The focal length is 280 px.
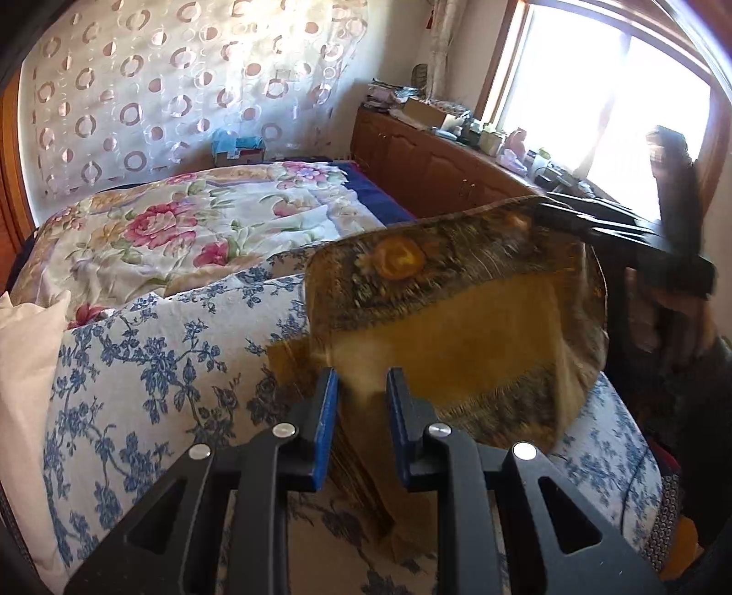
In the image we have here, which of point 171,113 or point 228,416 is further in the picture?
point 171,113

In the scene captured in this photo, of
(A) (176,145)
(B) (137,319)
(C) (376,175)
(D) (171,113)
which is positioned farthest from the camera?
(C) (376,175)

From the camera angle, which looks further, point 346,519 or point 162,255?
point 162,255

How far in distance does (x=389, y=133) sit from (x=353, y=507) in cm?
190.6

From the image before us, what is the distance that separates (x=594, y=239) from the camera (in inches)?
5.36

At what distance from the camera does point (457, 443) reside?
68mm

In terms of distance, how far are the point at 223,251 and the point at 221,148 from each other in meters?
1.16

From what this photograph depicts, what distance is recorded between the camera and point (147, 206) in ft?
2.41

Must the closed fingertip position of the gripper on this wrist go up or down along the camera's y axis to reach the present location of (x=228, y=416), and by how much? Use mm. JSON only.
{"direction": "down", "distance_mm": 35}

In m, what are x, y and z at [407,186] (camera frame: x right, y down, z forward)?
(0.270, -0.728, 1.607)

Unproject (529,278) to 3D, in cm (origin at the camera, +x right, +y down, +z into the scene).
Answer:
(11.8, -1.8, 17.5)

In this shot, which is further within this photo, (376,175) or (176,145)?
(376,175)

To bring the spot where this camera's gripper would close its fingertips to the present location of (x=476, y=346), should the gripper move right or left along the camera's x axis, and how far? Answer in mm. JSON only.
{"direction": "right", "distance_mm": 68}

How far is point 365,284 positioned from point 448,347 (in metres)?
0.06

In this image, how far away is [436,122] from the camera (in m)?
1.33

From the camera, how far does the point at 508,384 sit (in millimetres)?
150

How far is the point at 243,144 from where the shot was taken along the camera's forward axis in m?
1.40

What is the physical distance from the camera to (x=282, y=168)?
3.537 feet

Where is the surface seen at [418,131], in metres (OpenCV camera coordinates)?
(0.321, -1.001, 1.384)

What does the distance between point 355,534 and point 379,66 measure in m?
2.33

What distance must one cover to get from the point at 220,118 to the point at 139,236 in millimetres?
1159

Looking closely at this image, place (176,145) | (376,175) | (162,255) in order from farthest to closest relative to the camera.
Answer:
(376,175)
(176,145)
(162,255)

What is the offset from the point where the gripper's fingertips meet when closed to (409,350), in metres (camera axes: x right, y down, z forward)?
(0.025, -0.009, 0.022)

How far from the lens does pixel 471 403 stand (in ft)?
0.47

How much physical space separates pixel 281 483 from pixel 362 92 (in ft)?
7.28

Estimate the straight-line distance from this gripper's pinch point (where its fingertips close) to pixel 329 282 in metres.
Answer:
0.07

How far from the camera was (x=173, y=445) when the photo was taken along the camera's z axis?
129 millimetres
